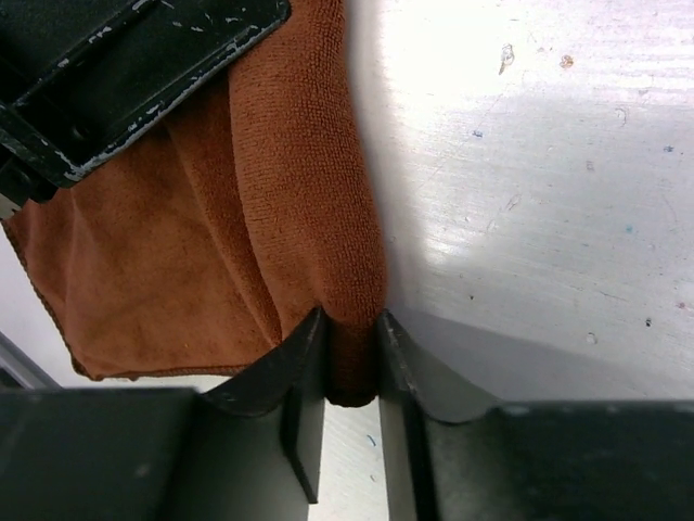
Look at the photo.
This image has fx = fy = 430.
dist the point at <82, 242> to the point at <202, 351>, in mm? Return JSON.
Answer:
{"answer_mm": 91}
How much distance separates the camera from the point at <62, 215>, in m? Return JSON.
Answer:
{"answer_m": 0.246}
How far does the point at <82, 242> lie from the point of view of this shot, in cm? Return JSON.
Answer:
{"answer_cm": 22.7}
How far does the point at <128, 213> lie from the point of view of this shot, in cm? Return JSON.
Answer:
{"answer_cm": 19.9}
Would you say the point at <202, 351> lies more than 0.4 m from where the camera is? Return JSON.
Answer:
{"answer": false}
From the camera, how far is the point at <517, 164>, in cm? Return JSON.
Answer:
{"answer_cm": 11.6}
